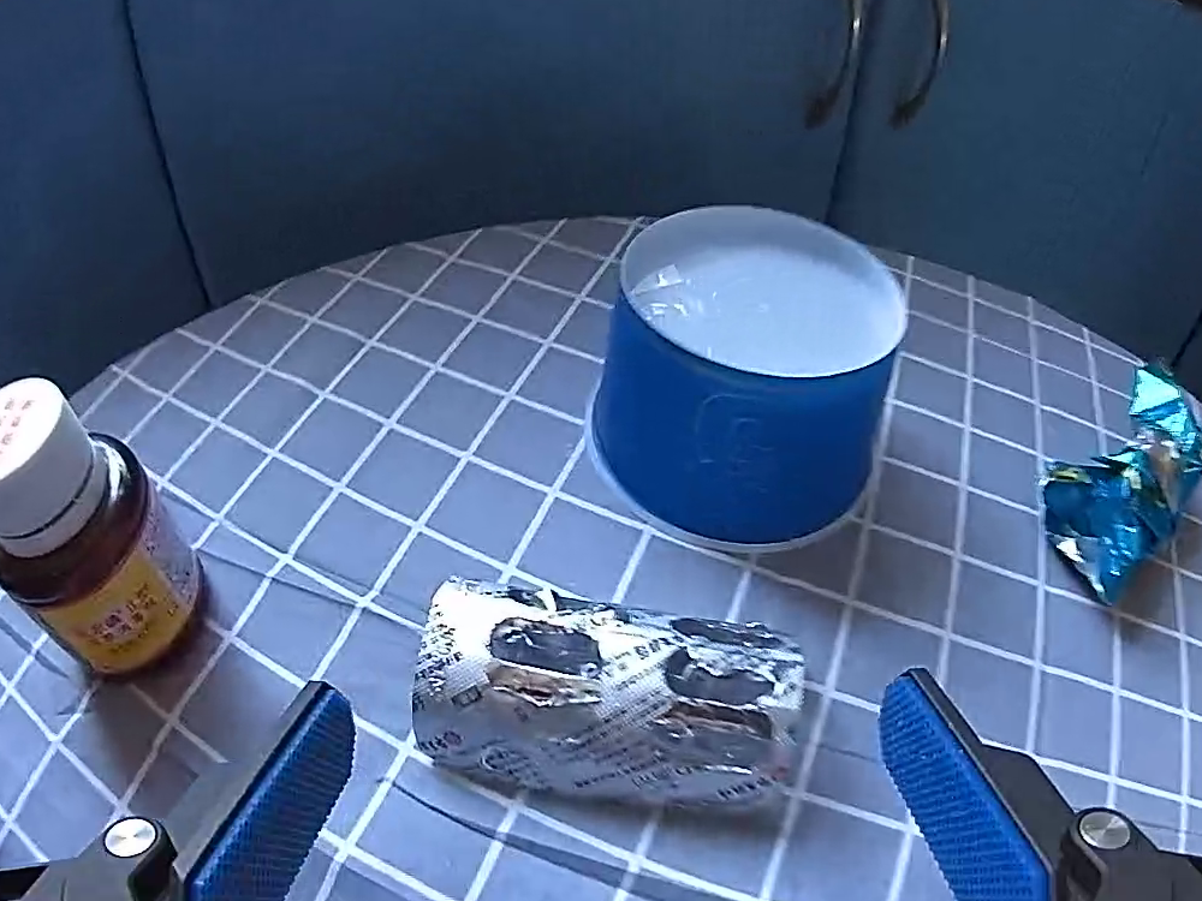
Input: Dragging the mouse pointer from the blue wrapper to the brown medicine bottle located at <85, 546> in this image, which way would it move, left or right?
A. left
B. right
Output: A
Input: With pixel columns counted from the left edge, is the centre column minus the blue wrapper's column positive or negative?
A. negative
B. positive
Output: A
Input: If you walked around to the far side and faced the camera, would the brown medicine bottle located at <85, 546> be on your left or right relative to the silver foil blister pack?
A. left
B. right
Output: B
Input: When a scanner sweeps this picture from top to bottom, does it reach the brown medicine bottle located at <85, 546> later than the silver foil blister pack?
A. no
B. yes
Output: A
